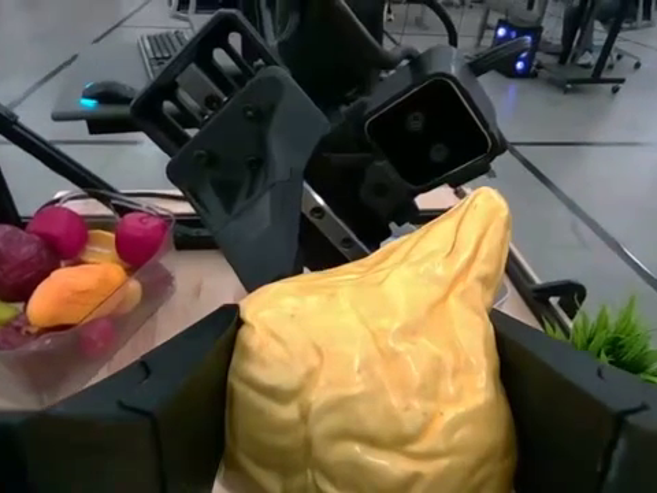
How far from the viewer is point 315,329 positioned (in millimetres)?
83

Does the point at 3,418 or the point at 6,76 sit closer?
the point at 3,418

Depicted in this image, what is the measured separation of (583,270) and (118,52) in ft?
7.155

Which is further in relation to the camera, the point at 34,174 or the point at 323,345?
the point at 34,174

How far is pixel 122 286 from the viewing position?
475 millimetres

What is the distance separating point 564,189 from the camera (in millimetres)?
2850

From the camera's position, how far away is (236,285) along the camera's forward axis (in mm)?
615

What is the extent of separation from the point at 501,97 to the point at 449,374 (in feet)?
15.293

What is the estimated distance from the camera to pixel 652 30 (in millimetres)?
5775

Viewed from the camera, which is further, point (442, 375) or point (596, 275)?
point (596, 275)

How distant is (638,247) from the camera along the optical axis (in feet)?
7.885

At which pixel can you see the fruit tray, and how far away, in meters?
[54, 293], 0.420 meters

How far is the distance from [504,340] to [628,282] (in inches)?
98.32

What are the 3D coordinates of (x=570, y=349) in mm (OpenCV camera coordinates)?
(43, 18, 80)

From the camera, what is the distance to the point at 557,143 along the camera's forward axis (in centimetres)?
345.0

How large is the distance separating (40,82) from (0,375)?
3.670m

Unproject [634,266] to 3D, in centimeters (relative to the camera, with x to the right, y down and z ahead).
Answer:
(151.5, 9.9, 224.9)

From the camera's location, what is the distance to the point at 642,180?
3022mm
